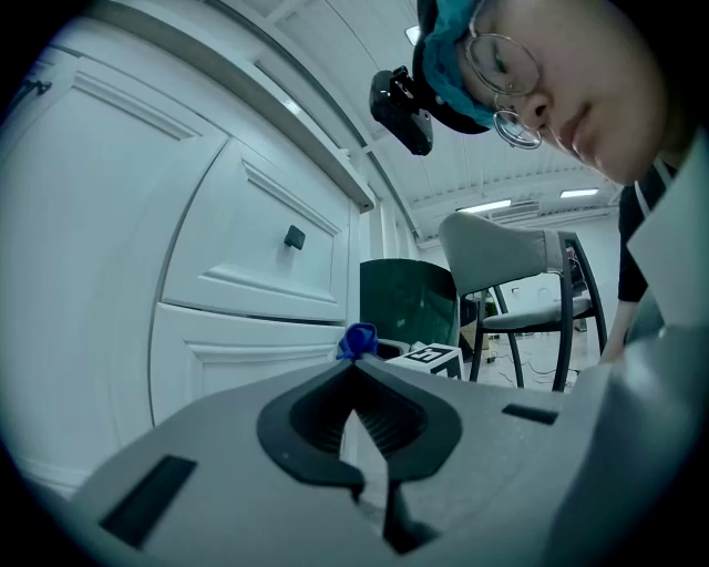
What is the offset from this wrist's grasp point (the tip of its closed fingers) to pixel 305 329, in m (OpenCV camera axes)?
(-0.079, 0.017, 0.136)

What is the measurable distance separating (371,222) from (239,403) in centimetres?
244.6

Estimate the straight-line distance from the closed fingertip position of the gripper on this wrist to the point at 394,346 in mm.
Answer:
228

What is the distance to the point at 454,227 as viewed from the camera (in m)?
0.51

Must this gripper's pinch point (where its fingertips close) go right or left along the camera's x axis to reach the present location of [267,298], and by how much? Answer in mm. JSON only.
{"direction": "left", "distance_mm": 116}

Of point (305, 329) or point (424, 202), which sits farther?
point (424, 202)

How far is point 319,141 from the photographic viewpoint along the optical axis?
10.45 inches

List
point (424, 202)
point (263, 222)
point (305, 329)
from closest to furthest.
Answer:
point (263, 222)
point (305, 329)
point (424, 202)

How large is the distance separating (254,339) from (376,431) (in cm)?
16.3

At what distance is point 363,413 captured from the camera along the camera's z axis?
0.09 meters

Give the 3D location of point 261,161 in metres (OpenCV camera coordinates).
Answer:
(-0.134, -0.182, 0.199)

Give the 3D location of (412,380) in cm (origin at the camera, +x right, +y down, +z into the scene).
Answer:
(3.2, 5.1, 7.7)

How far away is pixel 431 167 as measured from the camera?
235.9 cm

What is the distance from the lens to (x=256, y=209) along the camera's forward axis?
0.20m

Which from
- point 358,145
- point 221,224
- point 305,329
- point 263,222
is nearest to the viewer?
point 221,224

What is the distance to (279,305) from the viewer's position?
0.21 meters

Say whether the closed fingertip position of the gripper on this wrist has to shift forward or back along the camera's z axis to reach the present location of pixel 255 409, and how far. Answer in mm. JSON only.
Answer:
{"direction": "back", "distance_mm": 58}

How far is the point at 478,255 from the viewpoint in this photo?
0.45 meters

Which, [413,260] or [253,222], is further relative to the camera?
[413,260]

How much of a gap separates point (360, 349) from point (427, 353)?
0.13 meters

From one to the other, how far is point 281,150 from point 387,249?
2.39 meters

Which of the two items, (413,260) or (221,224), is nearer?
(221,224)

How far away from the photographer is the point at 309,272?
0.28m

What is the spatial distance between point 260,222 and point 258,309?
0.12 metres

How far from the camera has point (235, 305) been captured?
0.16 m

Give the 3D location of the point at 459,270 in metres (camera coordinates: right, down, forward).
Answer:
(0.388, -0.045, 0.543)

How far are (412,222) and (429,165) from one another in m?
1.34
